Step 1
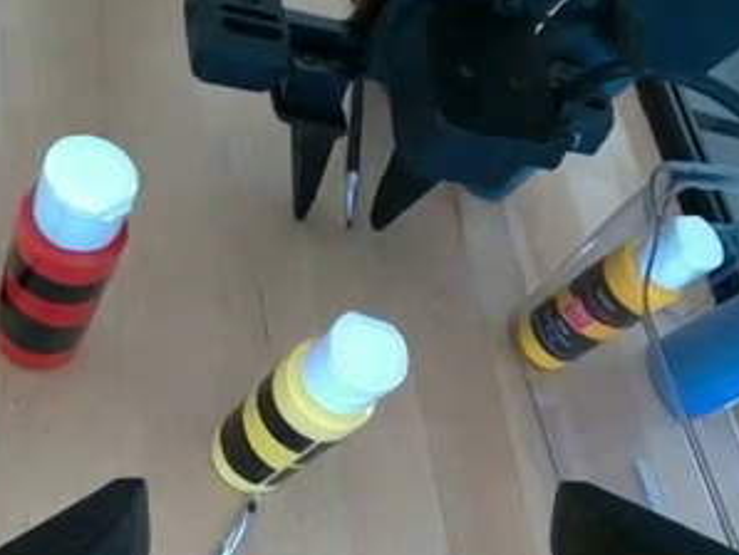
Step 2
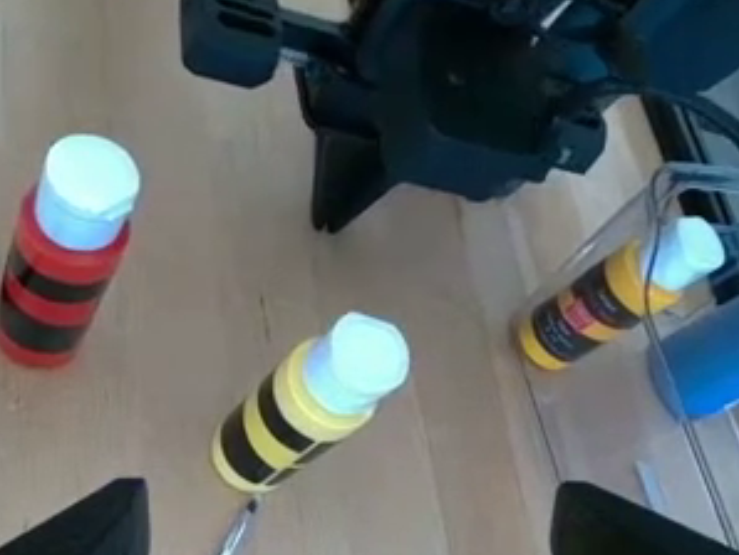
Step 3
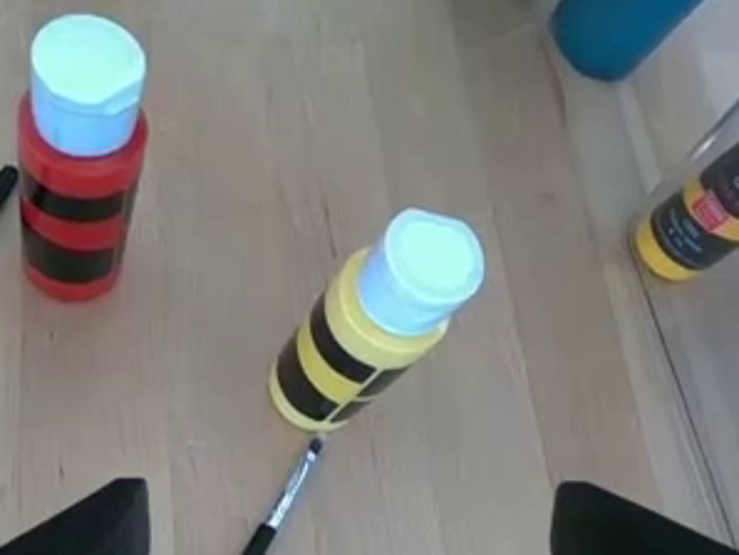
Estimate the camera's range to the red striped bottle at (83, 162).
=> roughly 8.1 in
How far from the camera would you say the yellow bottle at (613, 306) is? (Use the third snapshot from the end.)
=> roughly 14.3 in
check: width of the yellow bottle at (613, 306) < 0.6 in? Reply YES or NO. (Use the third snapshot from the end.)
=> NO
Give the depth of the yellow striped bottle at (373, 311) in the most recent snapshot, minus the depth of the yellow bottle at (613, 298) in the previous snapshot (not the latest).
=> -5.9 in
